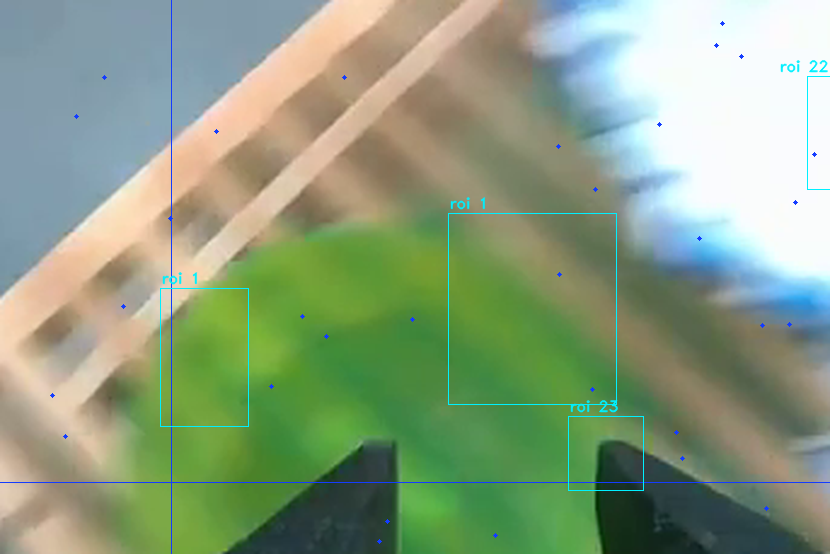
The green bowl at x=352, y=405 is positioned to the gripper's left.
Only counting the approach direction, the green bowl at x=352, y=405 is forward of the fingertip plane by 11 centimetres.
